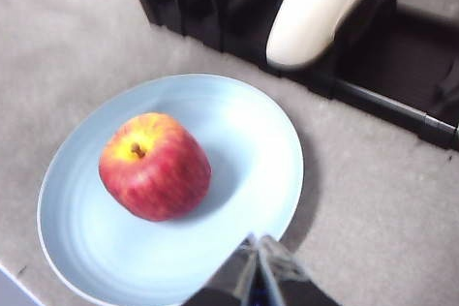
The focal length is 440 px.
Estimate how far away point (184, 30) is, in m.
0.432
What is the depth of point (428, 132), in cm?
32.8
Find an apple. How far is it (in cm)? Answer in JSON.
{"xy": [155, 169], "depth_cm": 27.7}
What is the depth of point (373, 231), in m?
0.304
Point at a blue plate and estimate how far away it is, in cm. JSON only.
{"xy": [127, 261], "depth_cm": 31.2}
